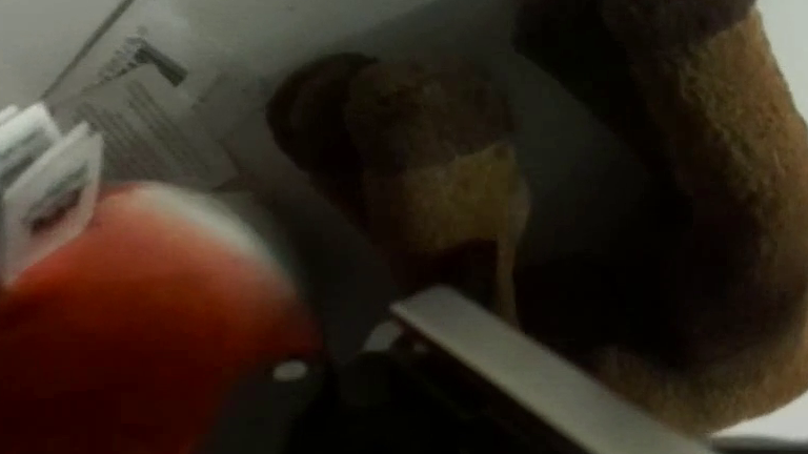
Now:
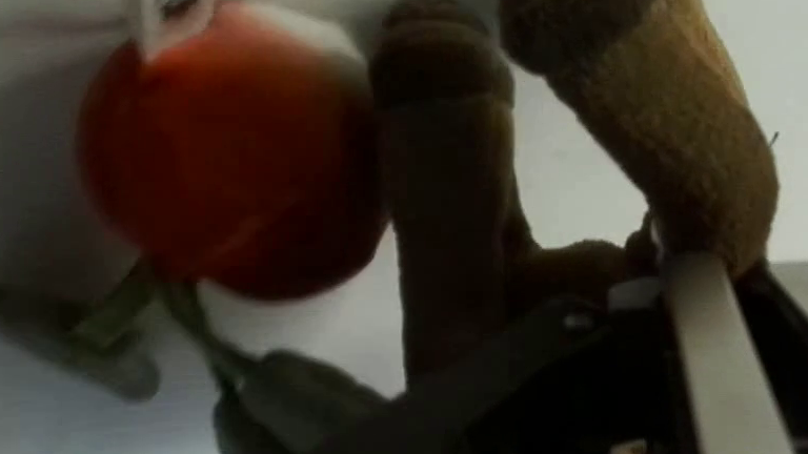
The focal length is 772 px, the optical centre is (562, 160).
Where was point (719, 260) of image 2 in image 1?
on the gripper
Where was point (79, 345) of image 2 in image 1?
out of view
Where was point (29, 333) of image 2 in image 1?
out of view
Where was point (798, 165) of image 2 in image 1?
hidden
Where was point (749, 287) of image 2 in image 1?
on the gripper
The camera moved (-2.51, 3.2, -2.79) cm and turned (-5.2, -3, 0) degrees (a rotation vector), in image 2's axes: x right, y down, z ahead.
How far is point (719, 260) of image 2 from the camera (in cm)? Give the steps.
Same point in image 1: it moves with the camera, so can't triangulate
Estimated depth ≈ 13.1 cm
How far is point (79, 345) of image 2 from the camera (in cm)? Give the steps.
Same point in image 1: out of view, so can't triangulate
Estimated depth ≈ 24.8 cm
